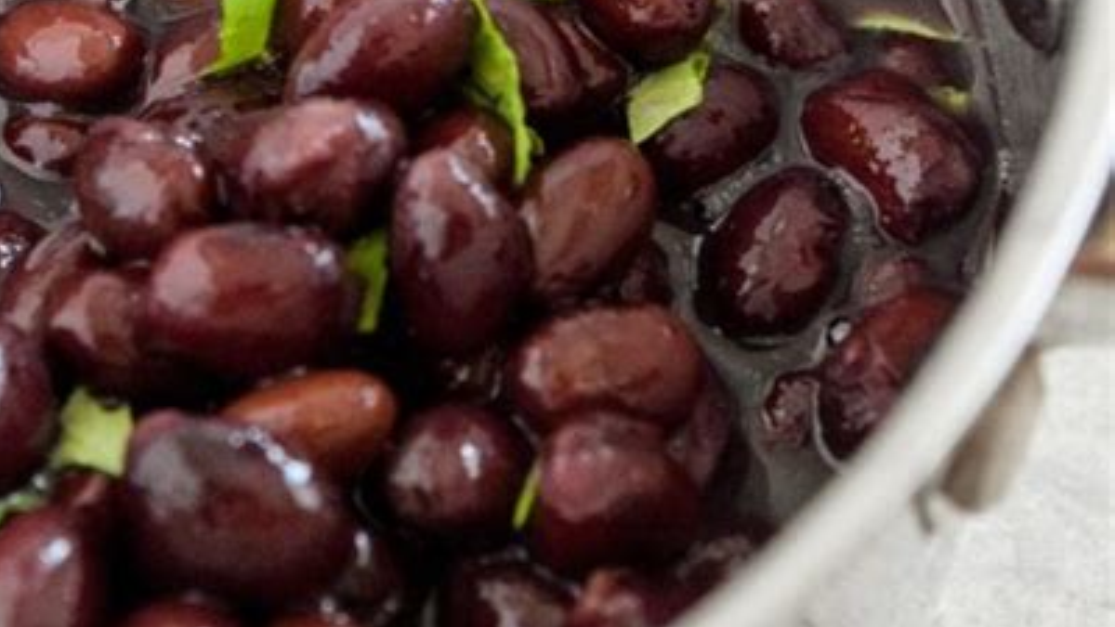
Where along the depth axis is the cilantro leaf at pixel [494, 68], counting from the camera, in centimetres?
Roughly 23.4 centimetres from the viewpoint.
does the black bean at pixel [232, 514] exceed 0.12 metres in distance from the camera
Yes.
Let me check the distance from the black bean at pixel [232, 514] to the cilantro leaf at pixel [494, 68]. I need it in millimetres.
They're about 37 millimetres apart.
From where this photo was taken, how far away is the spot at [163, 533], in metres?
Around 0.212 metres.
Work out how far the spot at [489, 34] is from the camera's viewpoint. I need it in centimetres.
23.5 centimetres, roughly.
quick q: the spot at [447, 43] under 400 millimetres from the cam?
Yes.
